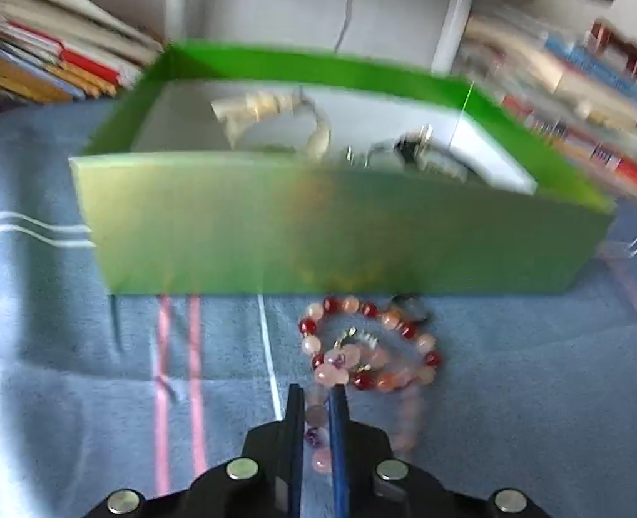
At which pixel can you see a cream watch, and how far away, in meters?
[269, 112], 0.212 meters

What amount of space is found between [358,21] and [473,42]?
161mm

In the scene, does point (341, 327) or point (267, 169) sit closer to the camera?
point (267, 169)

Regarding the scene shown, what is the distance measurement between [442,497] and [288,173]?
0.366 ft

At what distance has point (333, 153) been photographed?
0.938 feet

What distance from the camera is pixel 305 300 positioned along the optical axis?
183mm

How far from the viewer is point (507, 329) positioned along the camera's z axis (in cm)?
19.3

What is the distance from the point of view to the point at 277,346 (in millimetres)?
161

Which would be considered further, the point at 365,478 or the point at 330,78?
the point at 330,78

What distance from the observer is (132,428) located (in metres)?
0.120

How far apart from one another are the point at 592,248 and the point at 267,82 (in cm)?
27.3

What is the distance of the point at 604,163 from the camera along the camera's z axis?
389mm

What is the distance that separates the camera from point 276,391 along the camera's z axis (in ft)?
0.476

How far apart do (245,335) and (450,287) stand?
10.9 centimetres

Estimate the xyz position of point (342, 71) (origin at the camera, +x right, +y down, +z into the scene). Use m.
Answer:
(0.021, -0.161, 0.301)

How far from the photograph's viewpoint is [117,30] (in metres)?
0.301

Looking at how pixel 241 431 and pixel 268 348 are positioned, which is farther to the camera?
pixel 268 348

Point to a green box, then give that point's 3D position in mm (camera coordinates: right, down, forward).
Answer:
(331, 226), at (5, -13, 155)

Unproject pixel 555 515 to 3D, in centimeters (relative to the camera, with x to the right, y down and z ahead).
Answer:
(10.5, 10.8, 11.5)
